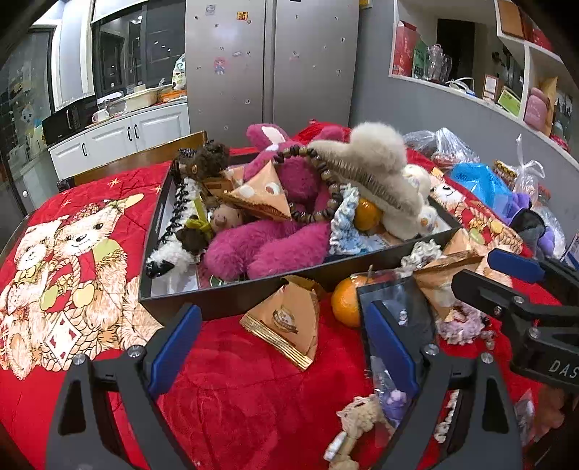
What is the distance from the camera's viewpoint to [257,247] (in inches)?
6.14

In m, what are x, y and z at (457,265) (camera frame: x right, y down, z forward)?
(0.124, 0.017, 0.123)

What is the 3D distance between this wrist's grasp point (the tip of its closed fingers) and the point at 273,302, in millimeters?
11

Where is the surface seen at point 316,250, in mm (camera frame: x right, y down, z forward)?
(23, 6, 159)

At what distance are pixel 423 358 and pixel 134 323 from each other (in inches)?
7.44

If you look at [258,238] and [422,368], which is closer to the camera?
[422,368]

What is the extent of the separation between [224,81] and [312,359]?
114.9 centimetres

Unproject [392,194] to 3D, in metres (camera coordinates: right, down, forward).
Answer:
(0.091, -0.040, 0.167)

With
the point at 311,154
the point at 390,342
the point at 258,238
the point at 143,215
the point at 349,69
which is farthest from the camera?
the point at 349,69

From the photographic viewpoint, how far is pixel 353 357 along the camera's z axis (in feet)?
0.440

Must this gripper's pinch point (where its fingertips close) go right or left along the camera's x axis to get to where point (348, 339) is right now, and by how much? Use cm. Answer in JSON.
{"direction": "right", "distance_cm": 4.6}

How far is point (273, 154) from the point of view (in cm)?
21.7

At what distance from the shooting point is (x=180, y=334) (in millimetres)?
85

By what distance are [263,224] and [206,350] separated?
0.336 ft

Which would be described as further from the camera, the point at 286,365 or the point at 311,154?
the point at 311,154

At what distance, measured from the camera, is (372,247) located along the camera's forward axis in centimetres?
20.5

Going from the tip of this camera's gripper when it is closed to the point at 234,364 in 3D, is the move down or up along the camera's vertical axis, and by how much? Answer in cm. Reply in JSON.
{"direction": "down", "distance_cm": 4.6}

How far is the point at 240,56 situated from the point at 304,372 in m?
1.176

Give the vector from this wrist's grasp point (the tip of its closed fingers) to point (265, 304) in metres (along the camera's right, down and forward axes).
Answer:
(-0.012, 0.007, 0.013)

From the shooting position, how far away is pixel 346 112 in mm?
1089

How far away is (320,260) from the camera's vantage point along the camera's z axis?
159 mm

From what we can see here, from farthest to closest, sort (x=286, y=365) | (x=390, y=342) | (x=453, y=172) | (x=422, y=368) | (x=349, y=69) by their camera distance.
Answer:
(x=349, y=69) > (x=453, y=172) > (x=286, y=365) > (x=390, y=342) > (x=422, y=368)

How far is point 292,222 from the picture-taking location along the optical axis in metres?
0.188

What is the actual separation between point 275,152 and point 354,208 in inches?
4.11

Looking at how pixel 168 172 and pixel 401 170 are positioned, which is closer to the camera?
pixel 401 170

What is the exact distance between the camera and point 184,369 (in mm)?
120

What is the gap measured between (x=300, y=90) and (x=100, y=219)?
1097 mm
